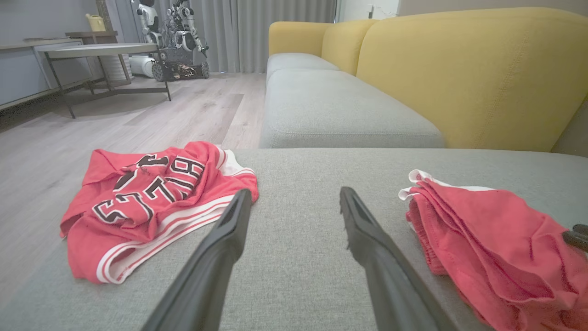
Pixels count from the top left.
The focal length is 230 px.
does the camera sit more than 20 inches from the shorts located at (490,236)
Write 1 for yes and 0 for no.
0
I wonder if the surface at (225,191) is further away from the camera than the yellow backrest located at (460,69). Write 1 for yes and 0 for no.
0
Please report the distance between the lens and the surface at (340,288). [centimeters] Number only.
20.4
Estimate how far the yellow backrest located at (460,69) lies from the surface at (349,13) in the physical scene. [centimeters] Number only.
246.1
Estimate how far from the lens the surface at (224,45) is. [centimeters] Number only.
328.1
